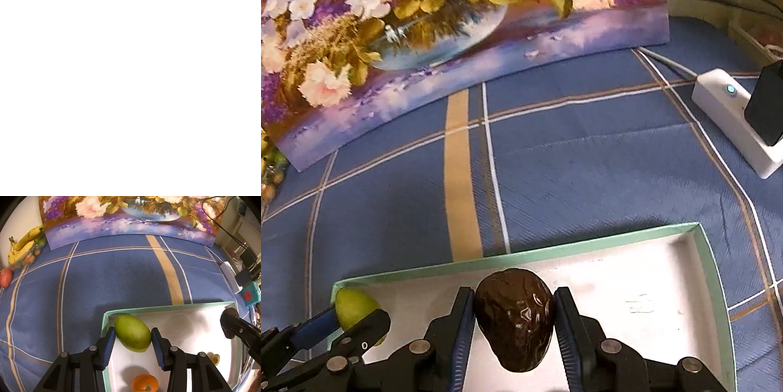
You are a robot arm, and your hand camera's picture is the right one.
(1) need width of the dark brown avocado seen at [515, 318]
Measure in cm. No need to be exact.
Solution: 3 cm
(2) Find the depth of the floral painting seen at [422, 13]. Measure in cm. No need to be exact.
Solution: 22 cm
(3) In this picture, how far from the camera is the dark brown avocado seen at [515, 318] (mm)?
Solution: 100 mm
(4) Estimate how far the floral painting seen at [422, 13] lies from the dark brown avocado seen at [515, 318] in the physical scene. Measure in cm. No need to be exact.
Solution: 30 cm
